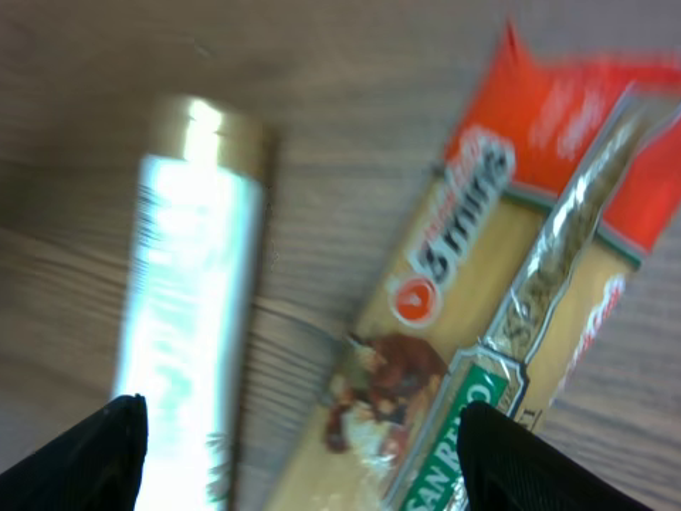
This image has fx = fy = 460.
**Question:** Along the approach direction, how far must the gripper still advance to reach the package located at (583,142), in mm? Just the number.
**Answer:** 78

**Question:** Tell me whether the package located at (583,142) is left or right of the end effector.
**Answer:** right

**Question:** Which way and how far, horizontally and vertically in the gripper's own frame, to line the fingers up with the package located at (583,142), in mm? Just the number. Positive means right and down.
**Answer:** (90, -42)

